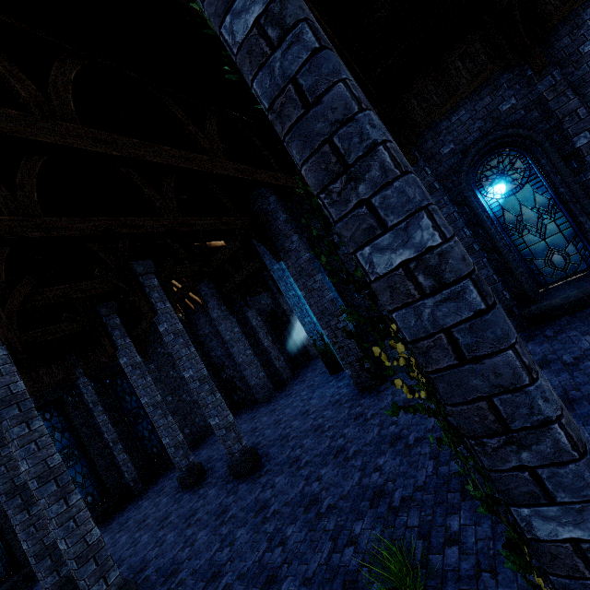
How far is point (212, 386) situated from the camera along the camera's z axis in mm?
9141

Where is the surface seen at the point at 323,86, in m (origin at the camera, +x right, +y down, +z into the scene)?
(0.15, -1.10, 1.55)

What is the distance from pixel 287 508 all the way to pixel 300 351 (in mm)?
14713

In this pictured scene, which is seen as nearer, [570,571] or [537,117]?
[570,571]

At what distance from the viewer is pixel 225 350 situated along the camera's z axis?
17844 millimetres

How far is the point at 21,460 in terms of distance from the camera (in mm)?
5555

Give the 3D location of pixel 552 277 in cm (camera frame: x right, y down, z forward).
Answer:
(660, -44, 755)

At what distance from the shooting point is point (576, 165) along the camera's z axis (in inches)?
260

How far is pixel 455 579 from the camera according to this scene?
3.20 meters

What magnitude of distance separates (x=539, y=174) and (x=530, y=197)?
54cm

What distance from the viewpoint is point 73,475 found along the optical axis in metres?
12.1

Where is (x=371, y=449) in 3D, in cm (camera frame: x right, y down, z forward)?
(168, 336, 642)

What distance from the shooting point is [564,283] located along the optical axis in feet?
24.1

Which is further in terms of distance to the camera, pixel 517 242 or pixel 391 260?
pixel 517 242

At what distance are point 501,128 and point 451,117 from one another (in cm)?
120

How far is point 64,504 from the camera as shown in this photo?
5.61 meters

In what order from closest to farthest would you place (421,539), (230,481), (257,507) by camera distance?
(421,539), (257,507), (230,481)

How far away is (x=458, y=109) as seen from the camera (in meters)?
7.41

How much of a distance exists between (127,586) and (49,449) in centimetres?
303

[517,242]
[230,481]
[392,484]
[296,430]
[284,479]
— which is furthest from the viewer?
[296,430]

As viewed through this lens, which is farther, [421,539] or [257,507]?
[257,507]

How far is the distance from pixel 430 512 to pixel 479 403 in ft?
12.3

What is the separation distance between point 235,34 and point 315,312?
8752mm
